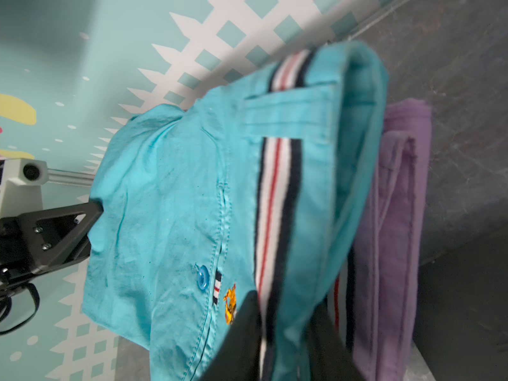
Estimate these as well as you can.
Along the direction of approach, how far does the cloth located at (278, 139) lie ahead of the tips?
0.016 m
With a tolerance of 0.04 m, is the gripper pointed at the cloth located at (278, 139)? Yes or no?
no
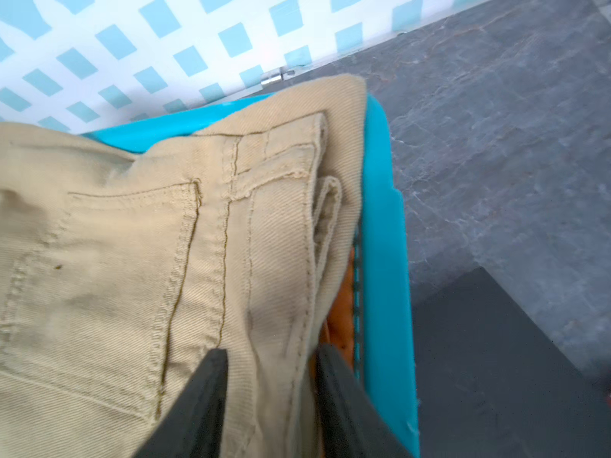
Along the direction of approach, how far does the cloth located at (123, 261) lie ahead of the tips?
0.074 m
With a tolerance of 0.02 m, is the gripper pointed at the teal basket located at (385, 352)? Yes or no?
no
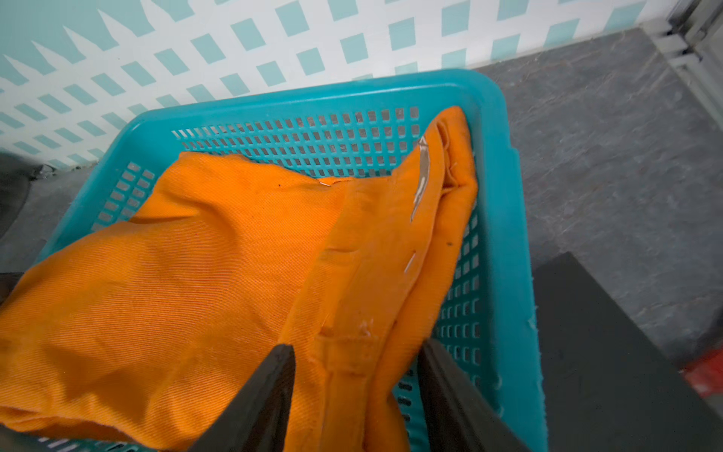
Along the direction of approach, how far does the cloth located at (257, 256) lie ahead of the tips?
0.129 m
